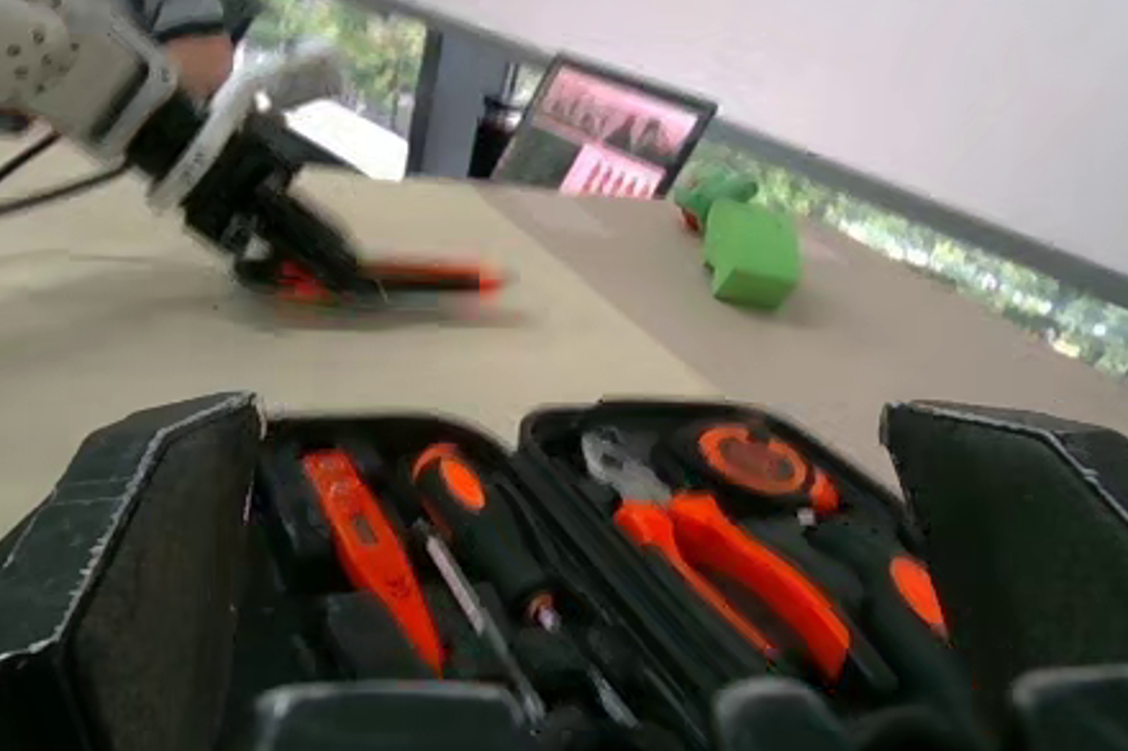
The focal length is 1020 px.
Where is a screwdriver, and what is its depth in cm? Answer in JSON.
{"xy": [370, 544], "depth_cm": 30.6}
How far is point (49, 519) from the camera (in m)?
0.066
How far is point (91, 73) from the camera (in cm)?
41.9
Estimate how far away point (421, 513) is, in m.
0.339
